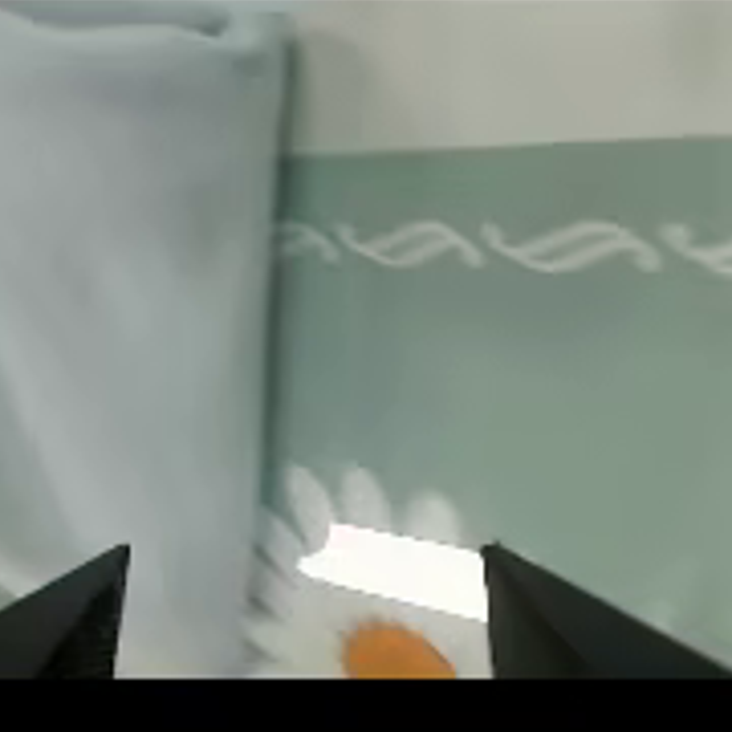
Query: What is the true 3D distance from pixel (721, 603) to pixel (343, 526)?
A. 0.093 meters
B. 0.047 meters
Result: A
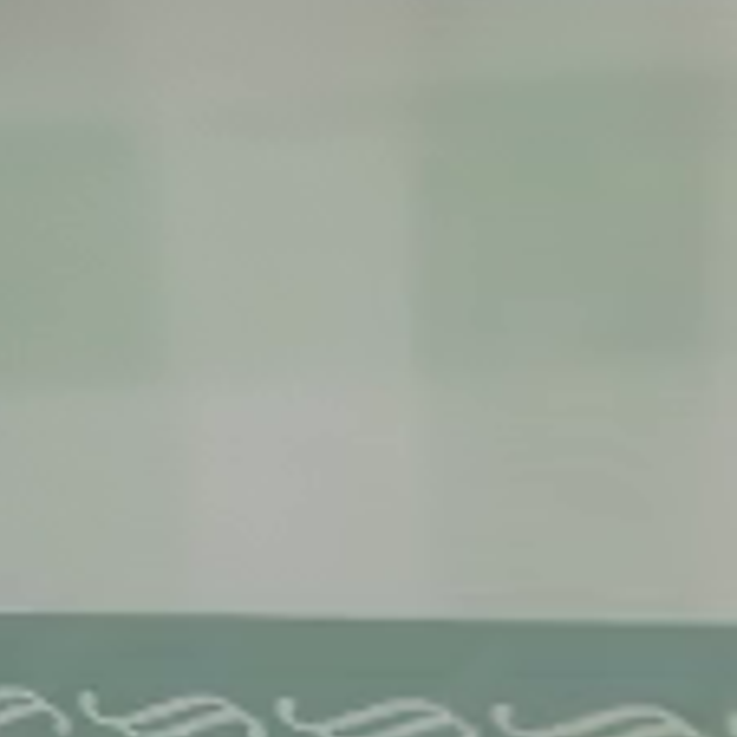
Query: What is the true 3D distance from pixel (172, 564) to pixel (270, 564)? In m, please.
Result: 0.017 meters.
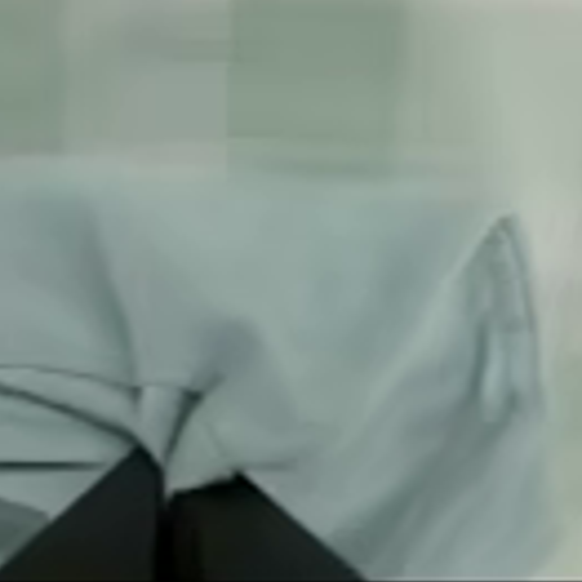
Query: What is the true 3D distance from pixel (188, 144) to pixel (144, 539)?
A. 0.115 meters
B. 0.075 meters
C. 0.032 meters
D. 0.049 meters
Result: A
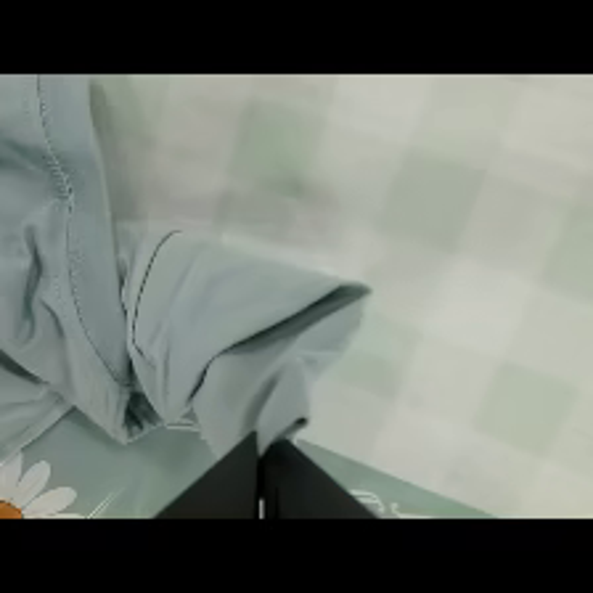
Query: What is the true 3D distance from pixel (83, 472) to pixel (99, 292)?
A. 0.085 meters
B. 0.060 meters
C. 0.042 meters
D. 0.121 meters
Result: D
